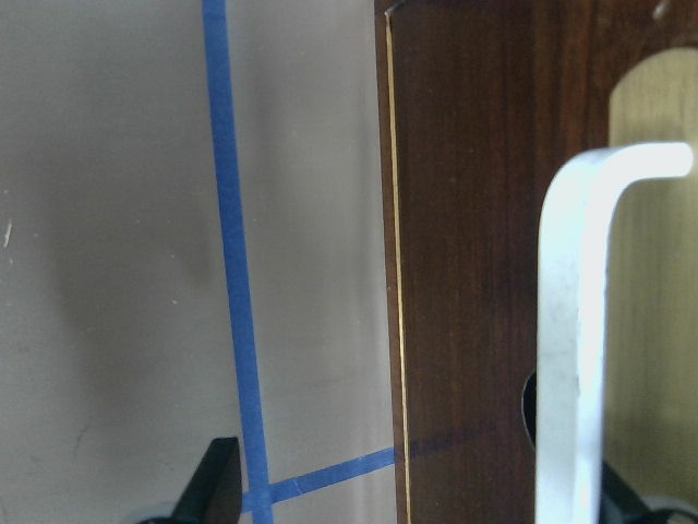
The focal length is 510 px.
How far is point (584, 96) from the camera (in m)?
0.152
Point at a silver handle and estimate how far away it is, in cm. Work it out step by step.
Location: (567, 326)
Edges: (535, 496), (628, 147)
Span in the image = √((628 - 535)² + (496 - 147)²) = 361 px
True span ≈ 9.0 cm
Depth = focal length · true span / span in the image = 510 · 9.0 / 361 = 12.7 cm
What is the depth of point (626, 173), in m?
0.120
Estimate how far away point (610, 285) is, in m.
0.138
